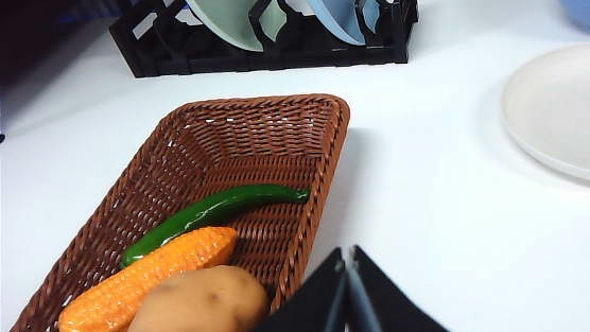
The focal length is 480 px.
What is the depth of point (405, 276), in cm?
36.5
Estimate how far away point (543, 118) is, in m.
0.456
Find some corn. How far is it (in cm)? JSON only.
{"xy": [96, 321], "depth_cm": 31.3}
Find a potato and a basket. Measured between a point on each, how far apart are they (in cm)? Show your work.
Potato: pixel (204, 309), depth ≈ 29.2 cm
Basket: pixel (210, 146), depth ≈ 49.0 cm
Difference across the image ≈ 12.0 cm
Depth difference = 49.0 - 29.2 = 19.8 cm
Straight-line distance = √(difference across the image² + depth difference²) = √(12.0² + 19.8²) = 23.2 cm
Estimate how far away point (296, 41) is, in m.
0.649
